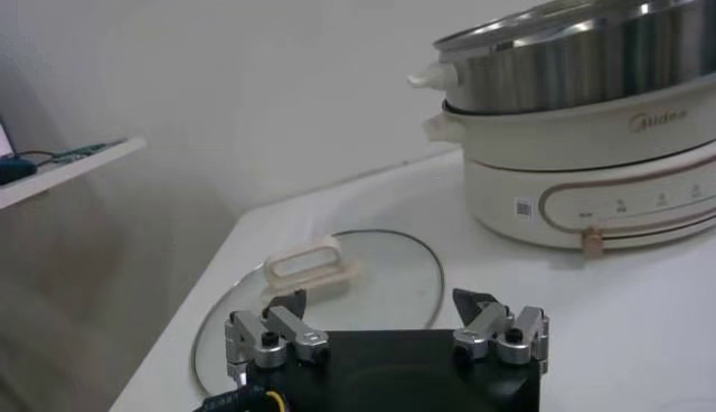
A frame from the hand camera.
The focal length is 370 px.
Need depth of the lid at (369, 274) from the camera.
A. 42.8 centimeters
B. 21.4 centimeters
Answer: A. 42.8 centimeters
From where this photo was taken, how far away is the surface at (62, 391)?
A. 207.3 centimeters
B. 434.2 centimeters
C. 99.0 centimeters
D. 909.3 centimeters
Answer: C. 99.0 centimeters
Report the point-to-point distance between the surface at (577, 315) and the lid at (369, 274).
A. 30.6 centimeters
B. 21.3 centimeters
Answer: B. 21.3 centimeters
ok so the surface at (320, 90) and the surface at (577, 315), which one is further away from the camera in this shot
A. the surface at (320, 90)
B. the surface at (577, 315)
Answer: A. the surface at (320, 90)
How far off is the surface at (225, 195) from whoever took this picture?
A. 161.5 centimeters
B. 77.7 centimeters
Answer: B. 77.7 centimeters
